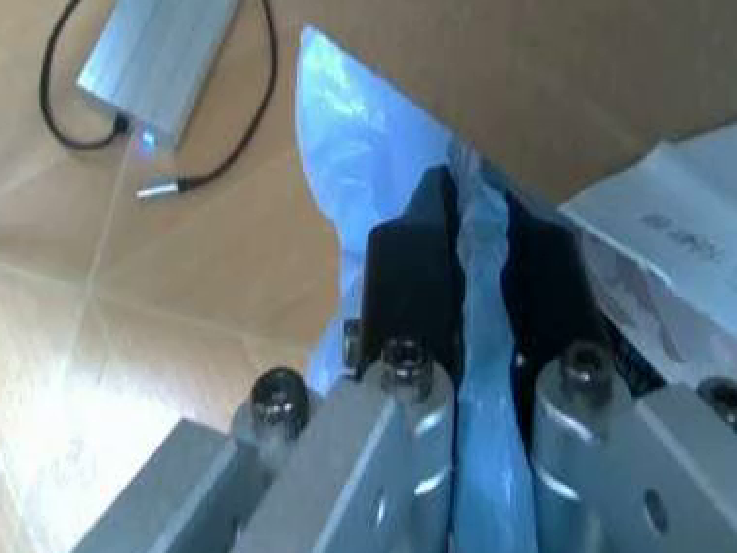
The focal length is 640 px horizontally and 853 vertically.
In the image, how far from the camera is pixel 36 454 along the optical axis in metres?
0.78

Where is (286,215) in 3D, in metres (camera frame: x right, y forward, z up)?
(-0.108, 0.879, 0.063)

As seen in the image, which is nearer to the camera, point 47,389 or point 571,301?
point 571,301

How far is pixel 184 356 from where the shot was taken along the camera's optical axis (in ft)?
2.69

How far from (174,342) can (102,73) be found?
0.28 metres

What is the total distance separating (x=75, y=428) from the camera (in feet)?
2.58

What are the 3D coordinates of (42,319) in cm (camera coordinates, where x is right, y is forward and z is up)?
(-39.4, 81.0, -3.7)

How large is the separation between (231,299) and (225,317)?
1.9 cm

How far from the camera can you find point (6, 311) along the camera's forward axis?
0.81 m

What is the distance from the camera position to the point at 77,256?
83.1cm

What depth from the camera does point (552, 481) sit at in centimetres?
9.5

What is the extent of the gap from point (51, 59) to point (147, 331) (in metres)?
0.32

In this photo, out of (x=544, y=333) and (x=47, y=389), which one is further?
(x=47, y=389)

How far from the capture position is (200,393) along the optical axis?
2.666ft

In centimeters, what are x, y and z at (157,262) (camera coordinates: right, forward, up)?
(-26.7, 84.1, 1.5)

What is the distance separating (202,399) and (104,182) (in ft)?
0.83

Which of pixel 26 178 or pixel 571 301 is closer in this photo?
pixel 571 301

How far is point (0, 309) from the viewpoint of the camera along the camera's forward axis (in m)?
0.81

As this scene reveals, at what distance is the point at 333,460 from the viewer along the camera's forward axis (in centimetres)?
8.1

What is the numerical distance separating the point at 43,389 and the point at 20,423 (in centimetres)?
3.5

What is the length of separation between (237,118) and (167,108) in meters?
0.10
